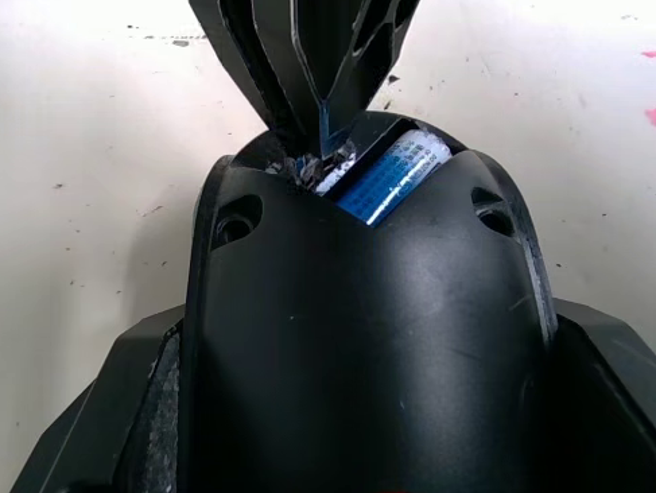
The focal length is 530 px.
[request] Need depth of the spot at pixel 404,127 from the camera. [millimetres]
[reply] Approx. 101 mm
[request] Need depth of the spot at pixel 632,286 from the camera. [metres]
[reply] Approx. 0.108 m
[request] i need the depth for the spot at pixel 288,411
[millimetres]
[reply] Approx. 68 mm
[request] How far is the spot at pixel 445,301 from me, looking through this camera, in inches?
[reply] Approx. 3.0 in
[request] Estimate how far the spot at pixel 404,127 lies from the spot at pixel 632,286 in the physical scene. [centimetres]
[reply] Approx. 5.7 cm
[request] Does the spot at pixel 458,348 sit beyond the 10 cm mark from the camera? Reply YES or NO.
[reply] NO
